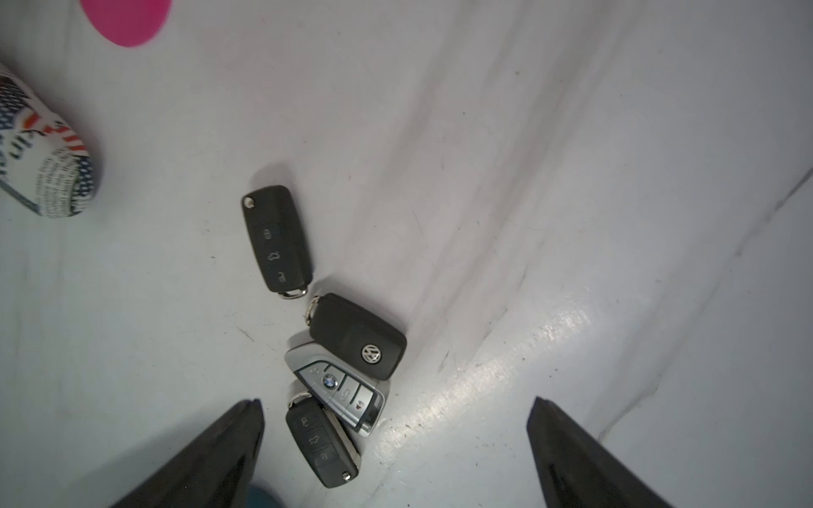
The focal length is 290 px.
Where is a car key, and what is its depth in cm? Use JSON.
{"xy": [269, 208], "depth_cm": 17.2}
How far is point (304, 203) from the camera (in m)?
0.186
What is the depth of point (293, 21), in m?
0.167
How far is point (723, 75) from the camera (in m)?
0.137
